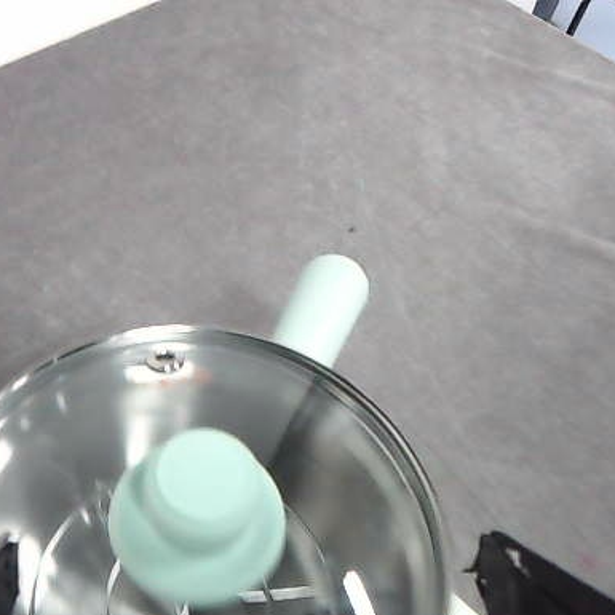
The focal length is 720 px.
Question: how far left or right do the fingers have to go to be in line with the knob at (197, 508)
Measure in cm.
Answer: left 1.5 centimetres

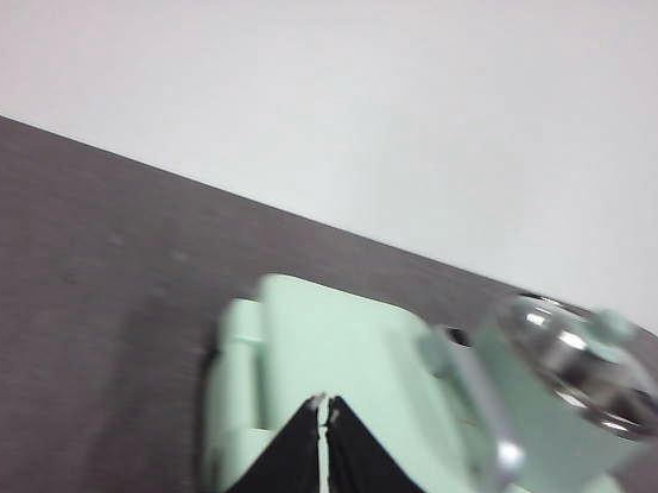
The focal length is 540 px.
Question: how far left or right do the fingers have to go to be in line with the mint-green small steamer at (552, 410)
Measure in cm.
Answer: right 16.4 centimetres

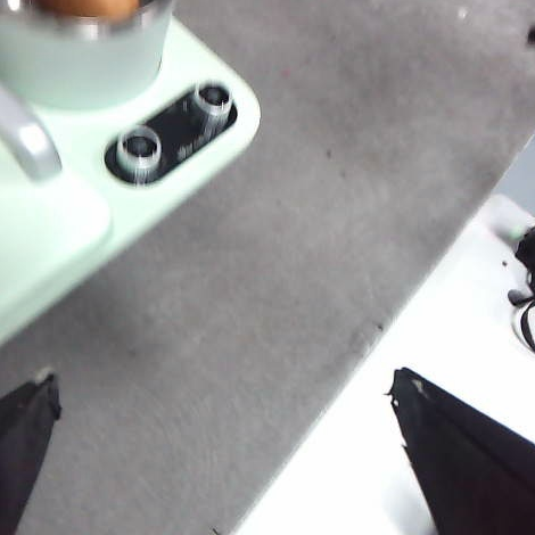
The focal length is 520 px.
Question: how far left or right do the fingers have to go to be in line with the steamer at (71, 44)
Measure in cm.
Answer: left 10.3 centimetres

